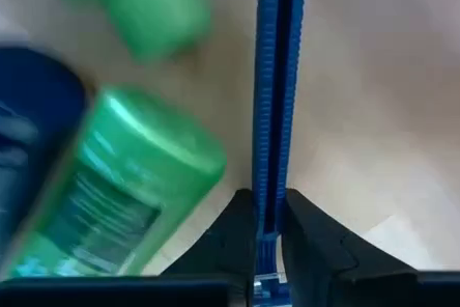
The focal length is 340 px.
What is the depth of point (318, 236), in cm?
7.3
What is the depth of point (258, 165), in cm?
9.2
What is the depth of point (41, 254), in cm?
10.4
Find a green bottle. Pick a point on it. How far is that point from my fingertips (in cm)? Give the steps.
Where the fingertips would meet: at (274, 209), depth ~ 10.9 cm
Green bottle: at (143, 167), depth ~ 8.9 cm
Forward = object depth - fingertip depth = 8.9 - 10.9 = -2.0 cm
Right of the fingertips ~ -3.7 cm
Down from the fingertips ~ -1.4 cm
Total distance = sqrt(forward**2 + right**2 + down**2) = sqrt((-2.0)**2 + (-3.7)**2 + (-1.4)**2) = 4.4 cm
